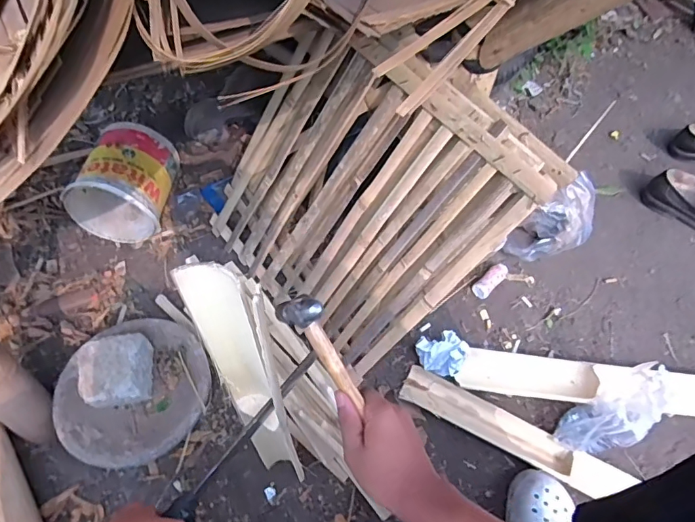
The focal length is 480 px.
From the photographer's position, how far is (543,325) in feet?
3.197

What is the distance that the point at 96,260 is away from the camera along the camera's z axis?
100.0 centimetres

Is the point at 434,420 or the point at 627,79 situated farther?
the point at 627,79

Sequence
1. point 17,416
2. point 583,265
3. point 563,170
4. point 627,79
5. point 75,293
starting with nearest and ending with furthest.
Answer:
1. point 563,170
2. point 17,416
3. point 75,293
4. point 583,265
5. point 627,79

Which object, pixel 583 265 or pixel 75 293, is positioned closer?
pixel 75 293

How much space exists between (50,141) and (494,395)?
0.828 meters

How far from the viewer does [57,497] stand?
75.9 centimetres

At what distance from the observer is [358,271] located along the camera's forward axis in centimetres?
83.0

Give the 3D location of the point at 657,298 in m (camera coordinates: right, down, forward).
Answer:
(0.668, 0.081, 1.025)

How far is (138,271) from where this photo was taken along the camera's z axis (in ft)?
3.235

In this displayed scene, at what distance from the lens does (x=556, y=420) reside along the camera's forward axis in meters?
0.880

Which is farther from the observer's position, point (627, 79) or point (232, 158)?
point (627, 79)

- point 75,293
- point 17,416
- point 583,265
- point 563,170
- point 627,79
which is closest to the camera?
point 563,170

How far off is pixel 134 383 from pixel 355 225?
44.9 cm

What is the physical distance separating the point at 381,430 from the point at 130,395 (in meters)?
0.499

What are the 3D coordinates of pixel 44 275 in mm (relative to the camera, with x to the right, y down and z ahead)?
(-615, 30, 966)

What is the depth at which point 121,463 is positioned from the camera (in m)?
0.738

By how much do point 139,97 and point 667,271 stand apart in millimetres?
1362

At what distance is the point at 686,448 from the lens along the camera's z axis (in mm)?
854

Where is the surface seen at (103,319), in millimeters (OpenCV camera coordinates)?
(-474, 113, 927)

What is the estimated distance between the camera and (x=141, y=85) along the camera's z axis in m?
1.305

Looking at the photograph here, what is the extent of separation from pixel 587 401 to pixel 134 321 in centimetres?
83.8

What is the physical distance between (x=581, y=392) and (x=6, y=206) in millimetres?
1245
